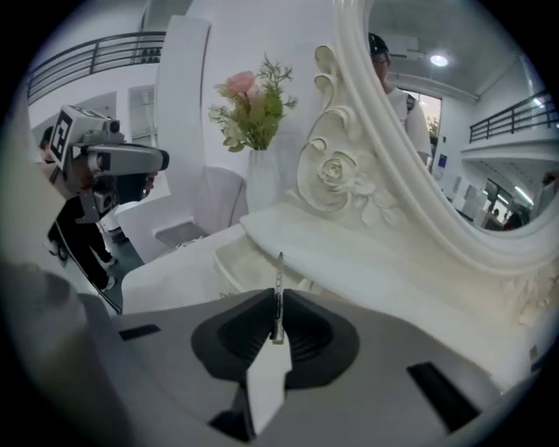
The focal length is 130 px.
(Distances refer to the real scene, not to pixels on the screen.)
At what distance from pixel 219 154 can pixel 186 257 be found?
50.0cm

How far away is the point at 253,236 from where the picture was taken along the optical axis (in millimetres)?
210

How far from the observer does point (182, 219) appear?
0.71 meters

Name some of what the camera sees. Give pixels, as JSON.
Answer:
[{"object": "slim makeup stick", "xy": [278, 284]}]

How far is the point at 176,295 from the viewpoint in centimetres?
18.7

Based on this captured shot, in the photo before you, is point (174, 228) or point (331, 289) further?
point (174, 228)

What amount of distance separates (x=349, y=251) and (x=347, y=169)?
125 mm

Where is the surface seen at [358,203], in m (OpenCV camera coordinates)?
(0.131, -0.034, 0.199)

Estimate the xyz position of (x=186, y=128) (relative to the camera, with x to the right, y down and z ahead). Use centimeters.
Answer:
(-52.5, -53.5, 54.8)

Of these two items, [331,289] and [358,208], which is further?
[358,208]

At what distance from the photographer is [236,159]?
0.46 metres

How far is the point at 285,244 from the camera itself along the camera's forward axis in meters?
0.20

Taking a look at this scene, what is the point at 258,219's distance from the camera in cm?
25.0

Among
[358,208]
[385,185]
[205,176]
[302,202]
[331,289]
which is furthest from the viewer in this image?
[205,176]

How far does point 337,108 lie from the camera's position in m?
0.16

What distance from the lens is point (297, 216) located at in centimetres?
26.7

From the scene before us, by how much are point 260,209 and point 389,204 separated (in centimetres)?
24.9

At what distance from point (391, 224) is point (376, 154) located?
109mm
